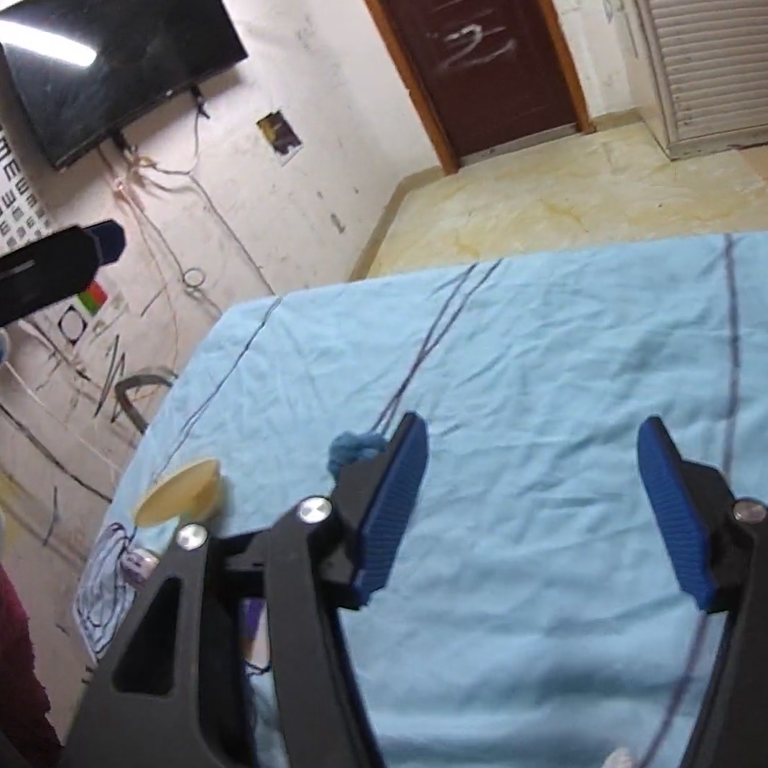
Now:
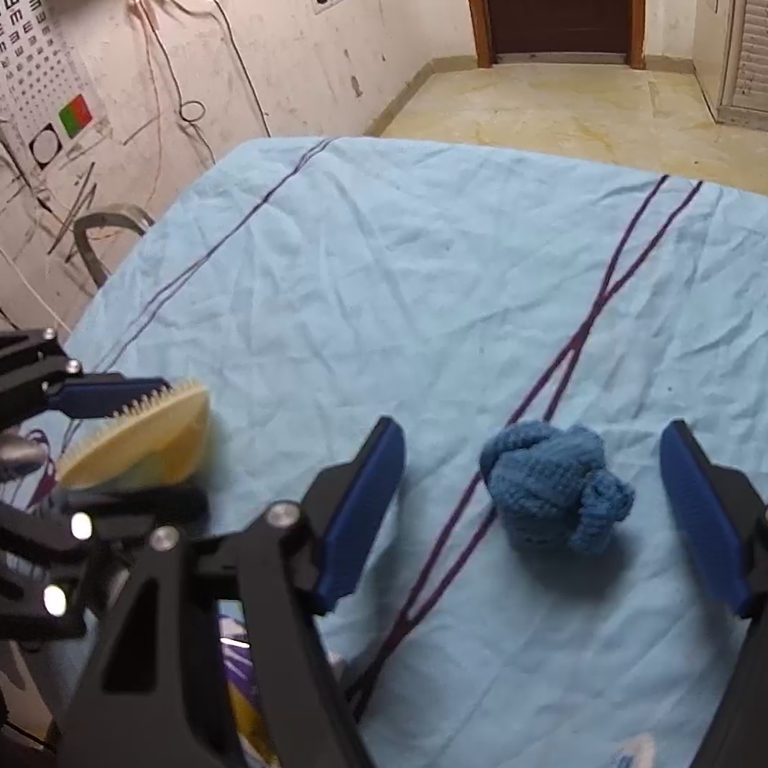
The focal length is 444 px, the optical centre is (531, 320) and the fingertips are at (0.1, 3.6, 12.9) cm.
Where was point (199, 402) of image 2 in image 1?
[213, 465]
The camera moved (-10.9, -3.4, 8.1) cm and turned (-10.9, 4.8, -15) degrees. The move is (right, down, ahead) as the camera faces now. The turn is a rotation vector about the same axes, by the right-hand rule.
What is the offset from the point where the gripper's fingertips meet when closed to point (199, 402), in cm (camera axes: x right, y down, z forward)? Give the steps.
Same point in image 1: (213, 465)
Lens distortion: noticeable, but triangulation still works here
With the camera's turn undone = (213, 465) rotated by (10.9, -4.8, 15) degrees = (145, 289)
Disparity in y = 289 − 402 = -113 px
Pixels from centre = 289 − 320 = -31 px
Depth = (focal length × move down − pixels from centre × move ahead) / disparity = (444 × (-3.4) − (-31) × 8.1) / (-113) = (-1509.6 − (-251.1)) / (-113) = -1258.5 / (-113) = 11.1 cm
Right of the camera ≈ -10.7 cm
Down from the camera ≈ 2.7 cm
From the fingertips = (right, down, depth) − fingertips = (-10.7, 2.7, 11.1) − (0.1, 3.6, 12.9) = (-10.8, -0.9, -1.8) cm
Would the fingertips close on that exact spot? no
